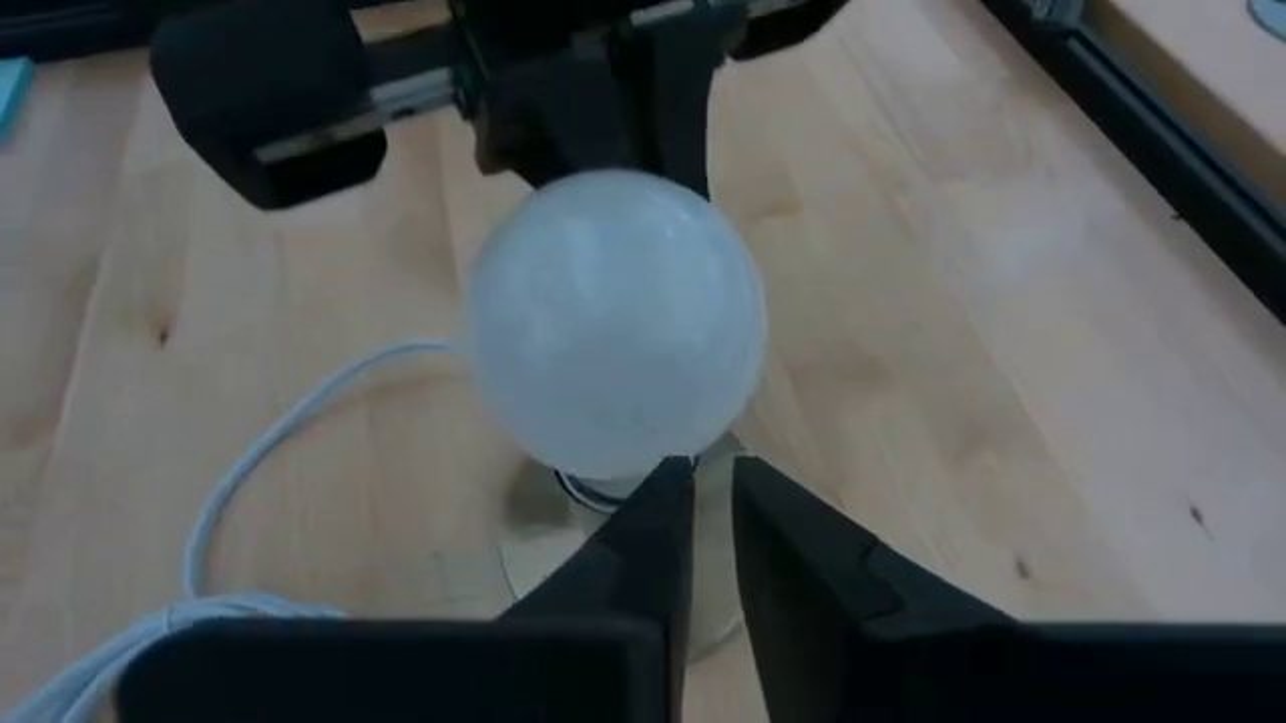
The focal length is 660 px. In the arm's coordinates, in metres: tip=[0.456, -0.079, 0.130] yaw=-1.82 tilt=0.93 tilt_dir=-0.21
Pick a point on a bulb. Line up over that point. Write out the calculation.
Bulb: pixel (615, 320)
Going straight down, the gripper lands at: (700, 630)
Error right in the picture ~ -0.017 m
Error up in the picture ~ 0.030 m
Picture right, in the arm's axes = (cos(yaw), sin(yaw)) = (cos(-1.82), sin(-1.82)) = (-0.247, -0.969)
Picture up, in the arm's axes = (-sin(yaw), cos(yaw)) = (0.969, -0.247)
Move = error right * picture right + error up * picture up = -0.017 * (-0.247, -0.969) + 0.030 * (0.969, -0.247) = (0.033, 0.009) m
New position = tip + move = (0.456, -0.079) + (0.033, 0.009) = (0.489, -0.070) m
Distance to move = sqrt(0.033**2 + 0.009**2) = 0.034 m
Lined up to begin with (within 0.02 m)? 0.034 >= 0.02, so no
